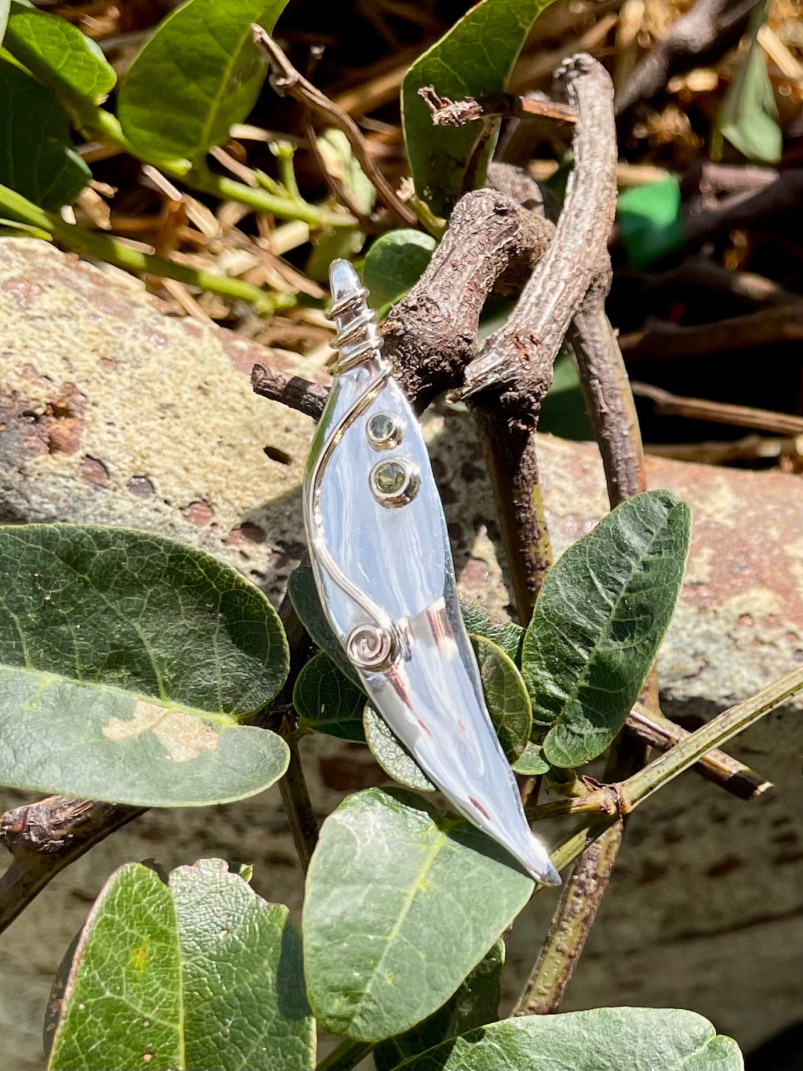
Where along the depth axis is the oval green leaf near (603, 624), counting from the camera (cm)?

Around 13.8 centimeters.

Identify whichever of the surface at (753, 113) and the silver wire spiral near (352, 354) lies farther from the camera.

The surface at (753, 113).

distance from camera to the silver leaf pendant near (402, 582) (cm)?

Around 13.6 centimeters.

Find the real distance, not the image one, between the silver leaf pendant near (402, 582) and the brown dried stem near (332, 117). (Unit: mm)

Around 74 millimeters.

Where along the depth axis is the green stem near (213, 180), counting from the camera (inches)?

Around 7.7 inches.

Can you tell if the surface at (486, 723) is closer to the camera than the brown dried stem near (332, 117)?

Yes.

